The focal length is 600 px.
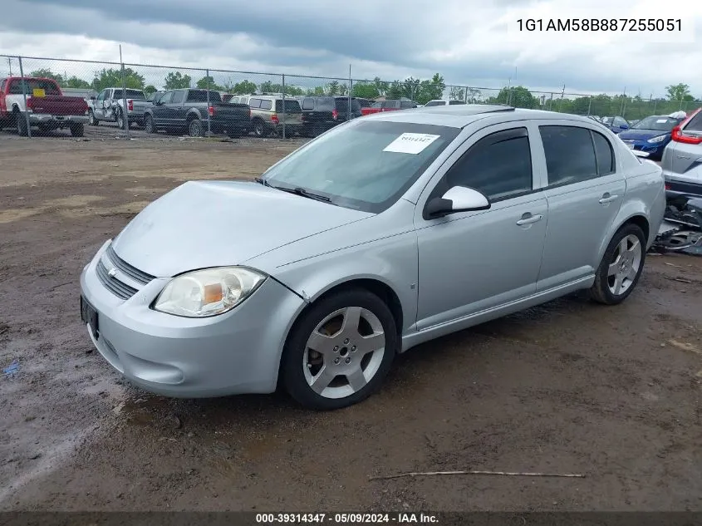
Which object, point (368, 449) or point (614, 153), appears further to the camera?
point (614, 153)

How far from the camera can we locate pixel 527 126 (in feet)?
13.9

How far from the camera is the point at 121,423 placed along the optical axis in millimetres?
3168

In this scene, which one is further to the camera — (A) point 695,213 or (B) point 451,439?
(A) point 695,213

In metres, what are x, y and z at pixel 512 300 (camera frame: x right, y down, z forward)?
(1.11, 0.26, 4.12)

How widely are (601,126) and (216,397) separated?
3.74 meters

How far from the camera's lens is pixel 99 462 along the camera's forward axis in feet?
9.31

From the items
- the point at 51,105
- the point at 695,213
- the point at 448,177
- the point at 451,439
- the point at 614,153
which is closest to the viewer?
the point at 451,439

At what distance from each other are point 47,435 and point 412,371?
6.91ft

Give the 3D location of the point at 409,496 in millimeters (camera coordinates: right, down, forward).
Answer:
(257, 1033, 2646)

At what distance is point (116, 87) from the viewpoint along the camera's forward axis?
26.5 metres

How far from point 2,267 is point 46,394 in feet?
9.13

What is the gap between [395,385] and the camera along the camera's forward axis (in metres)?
3.65

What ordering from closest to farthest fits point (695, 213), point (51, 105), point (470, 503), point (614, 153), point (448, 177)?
point (470, 503)
point (448, 177)
point (614, 153)
point (695, 213)
point (51, 105)

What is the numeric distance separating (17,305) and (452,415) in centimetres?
352

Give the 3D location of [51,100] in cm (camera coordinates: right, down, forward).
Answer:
(-924, -502, 1842)

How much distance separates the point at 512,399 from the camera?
3.53 meters

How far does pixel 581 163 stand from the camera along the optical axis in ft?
15.0

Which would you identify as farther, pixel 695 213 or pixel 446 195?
pixel 695 213

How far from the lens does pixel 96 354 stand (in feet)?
13.0

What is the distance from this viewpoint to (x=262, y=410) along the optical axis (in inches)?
131

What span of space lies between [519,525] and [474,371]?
144 centimetres

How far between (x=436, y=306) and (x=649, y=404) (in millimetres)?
1360
